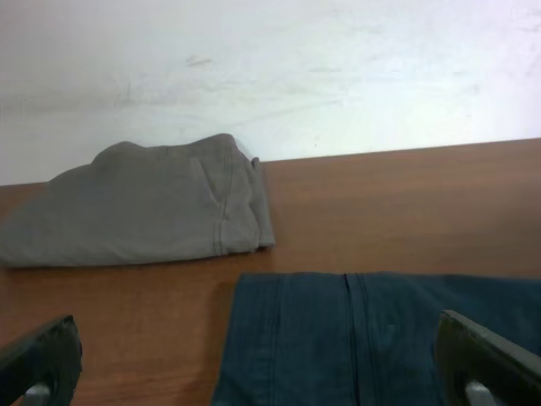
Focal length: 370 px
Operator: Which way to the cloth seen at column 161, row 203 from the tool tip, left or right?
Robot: left
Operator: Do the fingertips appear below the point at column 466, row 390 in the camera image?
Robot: no
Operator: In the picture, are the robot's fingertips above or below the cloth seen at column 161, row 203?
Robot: below
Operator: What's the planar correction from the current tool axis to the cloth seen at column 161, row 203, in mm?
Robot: left by 123 millimeters, down by 130 millimeters
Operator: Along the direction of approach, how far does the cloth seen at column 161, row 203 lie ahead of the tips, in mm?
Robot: 344 millimeters
